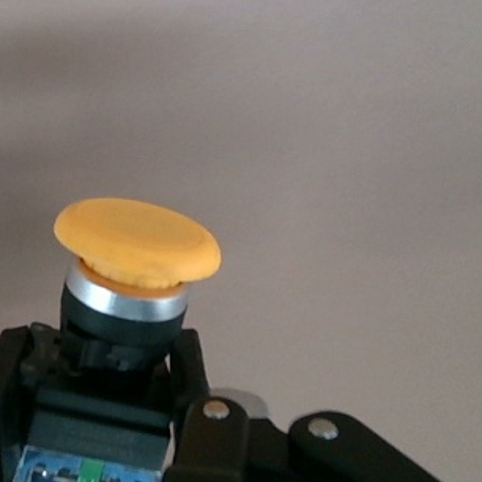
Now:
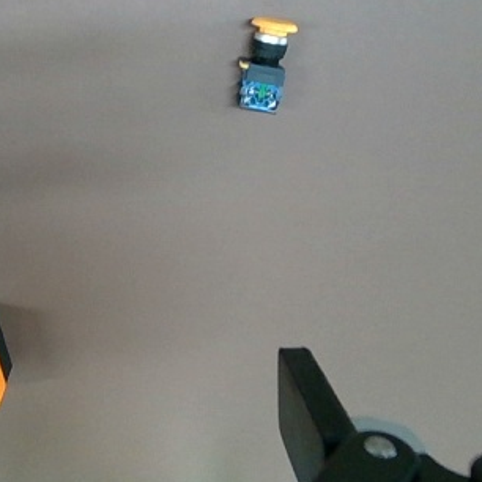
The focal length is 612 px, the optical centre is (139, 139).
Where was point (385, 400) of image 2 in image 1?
out of view
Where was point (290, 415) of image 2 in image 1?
on the gripper
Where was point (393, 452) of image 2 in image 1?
on the gripper
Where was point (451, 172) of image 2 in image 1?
out of view
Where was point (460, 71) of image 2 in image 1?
out of view
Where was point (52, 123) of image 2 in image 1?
out of view
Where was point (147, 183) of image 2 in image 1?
hidden
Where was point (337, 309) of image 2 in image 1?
out of view
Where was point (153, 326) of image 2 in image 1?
out of view
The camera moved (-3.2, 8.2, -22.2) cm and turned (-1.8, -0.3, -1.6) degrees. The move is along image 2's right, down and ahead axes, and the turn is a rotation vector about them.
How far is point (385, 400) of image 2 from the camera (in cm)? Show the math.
Same point in image 1: out of view, so can't triangulate
Estimated depth: about 62.8 cm
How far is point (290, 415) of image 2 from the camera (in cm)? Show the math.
Same point in image 1: it moves with the camera, so can't triangulate
Estimated depth: about 14.4 cm
